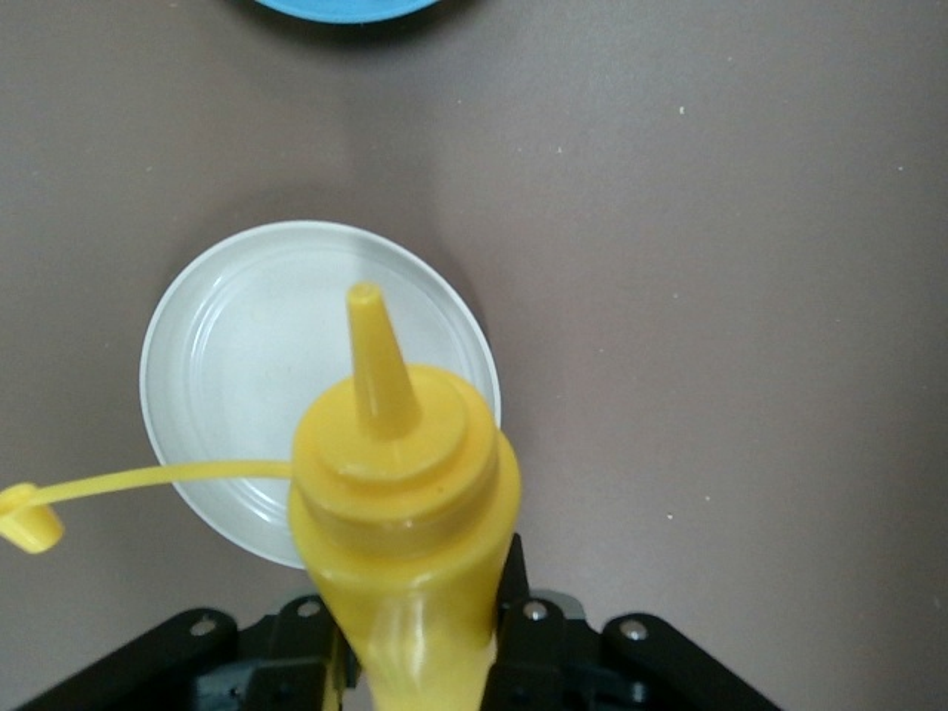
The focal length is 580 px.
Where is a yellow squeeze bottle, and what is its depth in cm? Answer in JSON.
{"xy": [406, 474], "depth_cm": 9.4}
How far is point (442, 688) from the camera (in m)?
0.130
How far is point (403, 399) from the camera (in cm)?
9.7
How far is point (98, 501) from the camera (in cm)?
36.2
